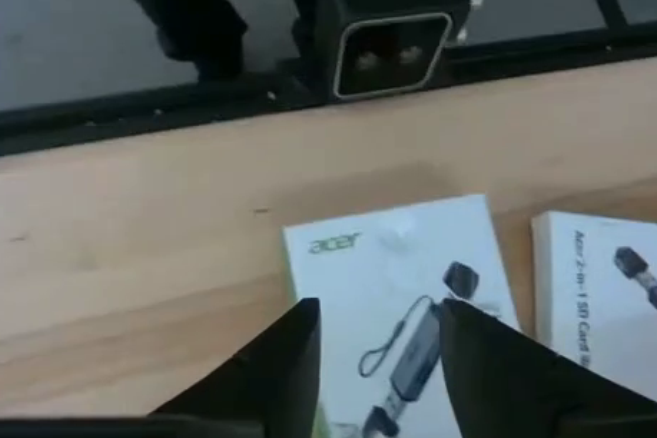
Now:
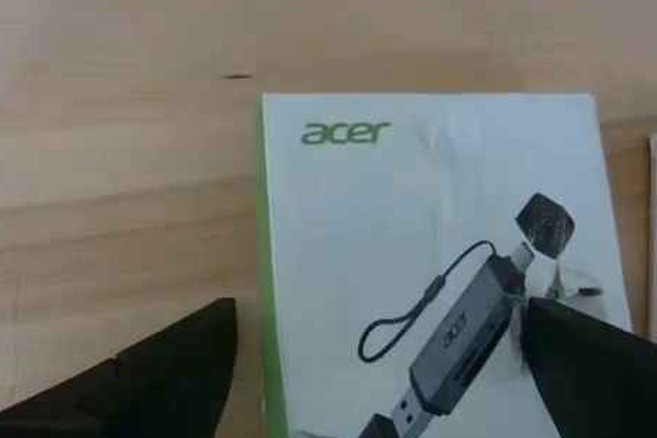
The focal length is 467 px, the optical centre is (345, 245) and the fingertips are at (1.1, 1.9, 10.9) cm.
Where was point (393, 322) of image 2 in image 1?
[376, 351]
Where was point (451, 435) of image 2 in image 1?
[421, 413]
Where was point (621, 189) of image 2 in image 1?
[510, 256]
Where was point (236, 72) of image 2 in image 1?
[260, 207]
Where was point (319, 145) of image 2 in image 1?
[321, 253]
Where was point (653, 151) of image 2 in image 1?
[533, 229]
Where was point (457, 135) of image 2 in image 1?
[402, 233]
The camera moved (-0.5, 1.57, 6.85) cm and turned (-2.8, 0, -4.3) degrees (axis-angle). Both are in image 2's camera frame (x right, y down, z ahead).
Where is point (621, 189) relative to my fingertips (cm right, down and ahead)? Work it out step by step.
Match in image 1: (510, 256)
Lens distortion: small
Corrected for the turn = (510, 256) rotated by (2.8, 0, 4.3) degrees = (509, 246)
Shift in x = 509 - 621 = -112 px
Pixels from centre = 509 - 345 = 164 px
Depth = (focal length * move right - pixels from centre * move ahead) / shift = (467 * (-0.5) - 164 * 6.85) / (-112) = (-233.5 - 1123.4) / (-112) = -1356.9 / (-112) = 12.1 cm
Right of the camera ≈ 7.3 cm
Down from the camera ≈ -1.5 cm
Offset = (right, down, depth) - fingertips = (7.3, -1.5, 12.1) - (1.1, 1.9, 10.9) = (6.2, -3.4, 1.2) cm
Would the fingertips close on that exact spot? no
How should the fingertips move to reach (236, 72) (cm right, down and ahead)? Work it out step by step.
Match in image 1: (260, 207)
Lens distortion: small
Corrected for the turn = (260, 207) rotated by (2.8, 0, 4.3) degrees = (263, 178)
Shift in y = 178 - 72 = 106 px
Pixels from centre = 178 - 245 = -67 px
Depth = (focal length * move down - pixels from centre * move ahead) / shift = (467 * 1.57 - (-67) * 6.85) / 106 = (733.19 - (-458.95)) / 106 = 1192.14 / 106 = 11.2 cm
Right of the camera = (x - centre x) * depth / focal length = (236 - 345) * 11.2 / 467 = -2.6 cm
Down from the camera = (y - centre y) * depth / focal length = (72 - 245) * 11.2 / 467 = -4.1 cm
Offset = (right, down, depth) - fingertips = (-2.6, -4.1, 11.2) - (1.1, 1.9, 10.9) = (-3.7, -6.0, 0.3) cm
Would the fingertips close on that exact spot? no
